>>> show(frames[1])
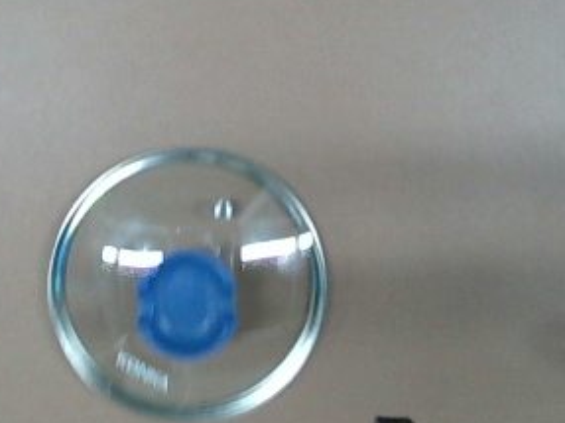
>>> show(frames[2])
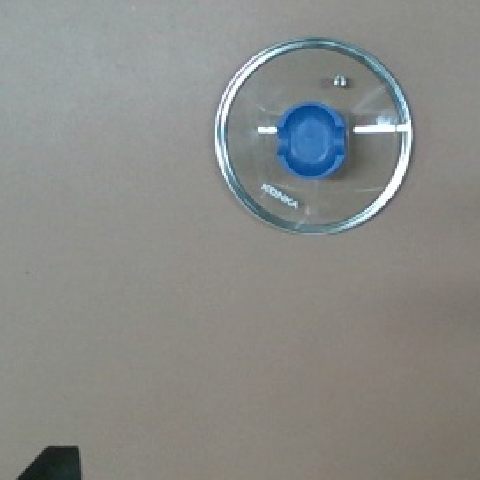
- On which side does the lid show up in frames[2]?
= right
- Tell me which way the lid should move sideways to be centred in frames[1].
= right
